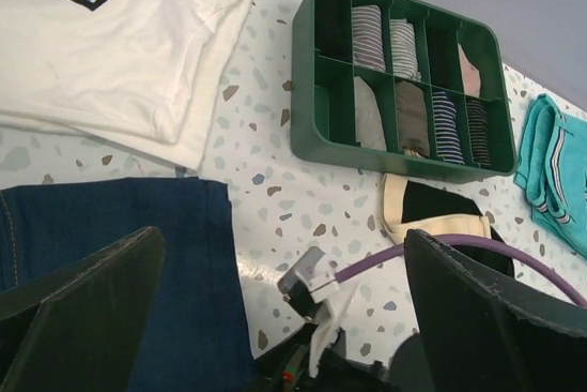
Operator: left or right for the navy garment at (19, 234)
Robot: Left
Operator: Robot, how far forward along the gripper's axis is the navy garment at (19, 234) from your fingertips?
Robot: Approximately 115 millimeters
